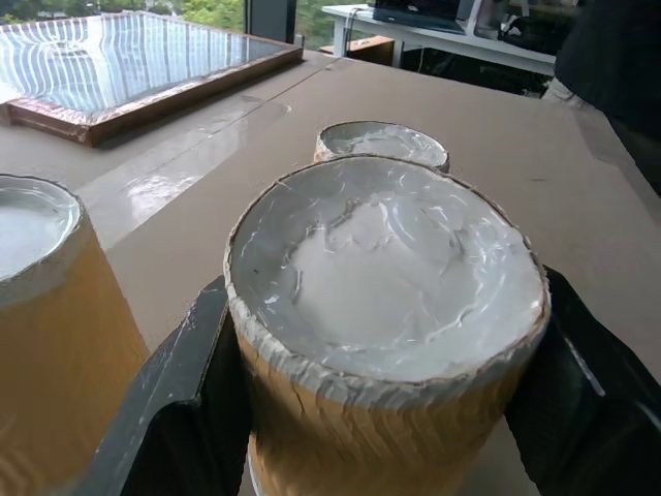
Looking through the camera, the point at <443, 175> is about eighty-seven millimetres away.
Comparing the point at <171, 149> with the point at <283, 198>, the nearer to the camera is the point at <283, 198>.
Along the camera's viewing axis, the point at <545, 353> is sixty-seven millimetres out.
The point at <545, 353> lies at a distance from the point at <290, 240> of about forty-eight millimetres.
